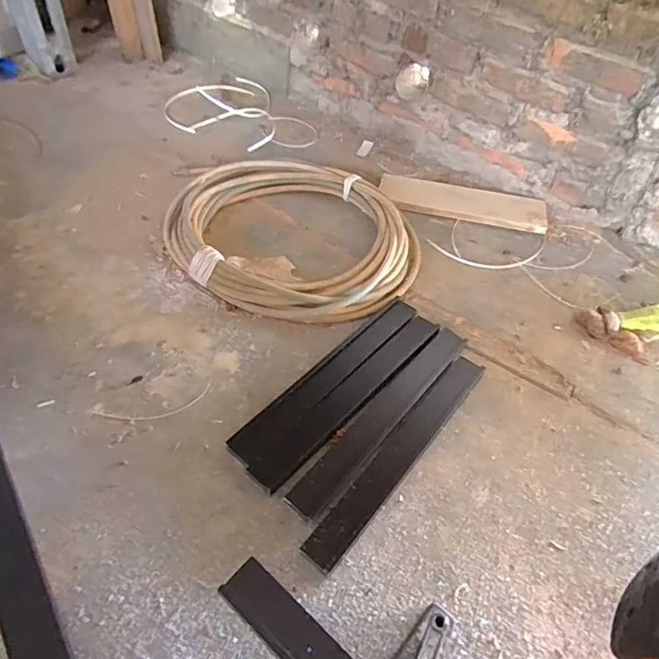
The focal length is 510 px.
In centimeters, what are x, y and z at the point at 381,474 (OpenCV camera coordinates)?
(6.7, 18.7, 65.6)

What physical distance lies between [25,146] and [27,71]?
0.26 metres

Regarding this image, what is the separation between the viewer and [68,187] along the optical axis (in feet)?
3.34

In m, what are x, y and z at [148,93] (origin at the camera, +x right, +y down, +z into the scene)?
(-0.436, -0.570, 1.230)

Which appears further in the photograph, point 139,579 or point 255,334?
point 255,334

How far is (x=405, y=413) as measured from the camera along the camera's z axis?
2.357 ft

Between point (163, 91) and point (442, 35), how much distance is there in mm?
669

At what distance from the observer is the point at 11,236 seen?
0.90 m

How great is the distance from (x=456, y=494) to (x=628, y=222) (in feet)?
2.35

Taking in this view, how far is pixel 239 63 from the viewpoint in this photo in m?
1.35

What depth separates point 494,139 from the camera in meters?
1.09

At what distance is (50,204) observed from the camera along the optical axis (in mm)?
976

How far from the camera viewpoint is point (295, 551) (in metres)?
0.60

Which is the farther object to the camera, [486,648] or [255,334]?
[255,334]

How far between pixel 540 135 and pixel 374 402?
69.6 cm

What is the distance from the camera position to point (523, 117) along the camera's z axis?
103.3cm

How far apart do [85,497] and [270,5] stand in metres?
1.15

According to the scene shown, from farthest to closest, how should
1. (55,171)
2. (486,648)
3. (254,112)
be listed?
(254,112) > (55,171) > (486,648)

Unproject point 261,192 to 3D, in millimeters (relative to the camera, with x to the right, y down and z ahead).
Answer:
(-138, -278, 1029)

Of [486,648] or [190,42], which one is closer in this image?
[486,648]

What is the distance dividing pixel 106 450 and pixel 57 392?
0.399 ft

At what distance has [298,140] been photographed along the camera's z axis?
1.18m

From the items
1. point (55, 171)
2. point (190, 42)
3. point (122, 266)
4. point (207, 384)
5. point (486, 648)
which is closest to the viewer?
point (486, 648)
